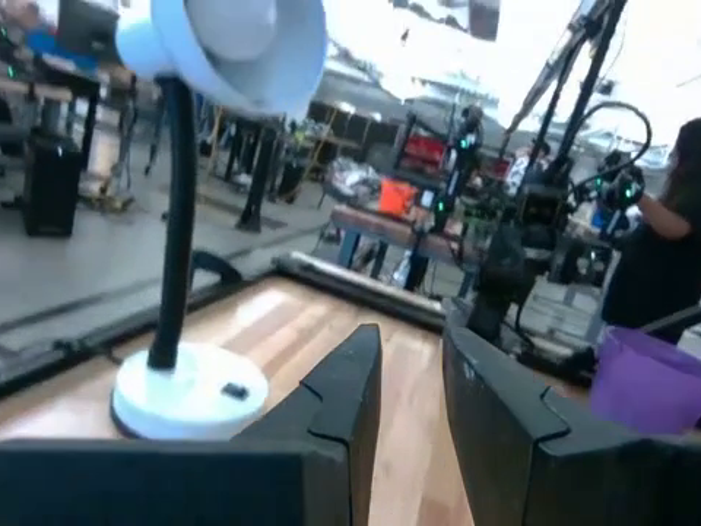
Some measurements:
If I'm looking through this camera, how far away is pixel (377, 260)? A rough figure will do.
Roughly 2.66 metres.
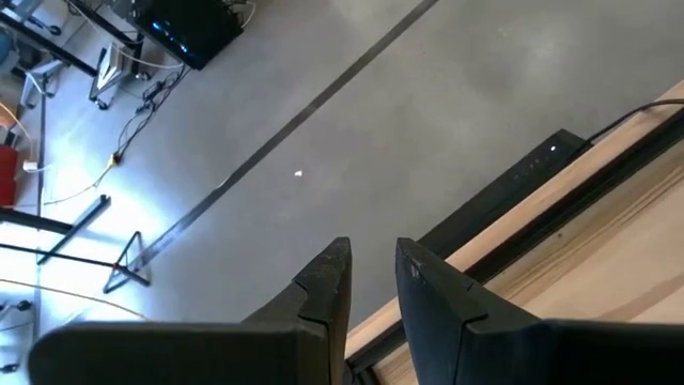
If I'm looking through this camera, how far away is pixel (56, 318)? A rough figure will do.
Roughly 2.30 metres.
